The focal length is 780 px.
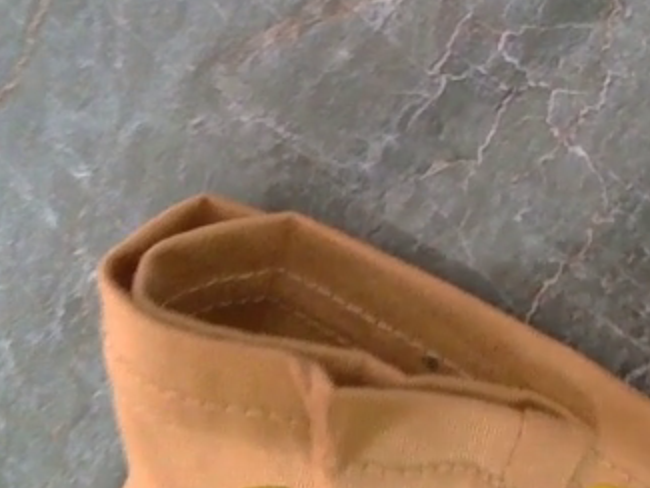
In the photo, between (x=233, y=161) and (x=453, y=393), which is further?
(x=233, y=161)

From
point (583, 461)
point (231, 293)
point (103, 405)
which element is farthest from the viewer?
point (103, 405)

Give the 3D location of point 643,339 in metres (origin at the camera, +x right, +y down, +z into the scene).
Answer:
(0.044, 0.013, 0.103)

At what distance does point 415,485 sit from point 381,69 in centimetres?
6.1

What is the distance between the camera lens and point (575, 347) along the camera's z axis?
10.8 cm

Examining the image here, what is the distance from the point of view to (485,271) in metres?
0.11

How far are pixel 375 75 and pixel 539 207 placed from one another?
3.2 centimetres

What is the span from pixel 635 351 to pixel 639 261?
0.042 feet

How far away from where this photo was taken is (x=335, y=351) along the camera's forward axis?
114 millimetres

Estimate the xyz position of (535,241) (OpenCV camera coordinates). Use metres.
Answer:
(0.030, 0.000, 0.109)

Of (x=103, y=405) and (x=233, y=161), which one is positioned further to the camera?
(x=103, y=405)

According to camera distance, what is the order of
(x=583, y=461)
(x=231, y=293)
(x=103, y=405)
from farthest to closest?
(x=103, y=405)
(x=231, y=293)
(x=583, y=461)

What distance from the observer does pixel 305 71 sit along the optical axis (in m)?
0.12

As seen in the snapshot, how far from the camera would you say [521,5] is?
104 millimetres

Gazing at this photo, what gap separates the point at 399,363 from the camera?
0.12 m

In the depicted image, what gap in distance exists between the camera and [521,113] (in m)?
0.11

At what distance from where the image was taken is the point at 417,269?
11.7cm

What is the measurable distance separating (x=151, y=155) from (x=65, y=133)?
0.066 feet

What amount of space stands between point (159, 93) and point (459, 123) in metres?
0.06

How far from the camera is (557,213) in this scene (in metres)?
0.11

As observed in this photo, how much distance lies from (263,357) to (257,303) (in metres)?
0.02

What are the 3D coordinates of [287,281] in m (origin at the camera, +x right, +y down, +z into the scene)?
(-0.006, 0.006, 0.126)
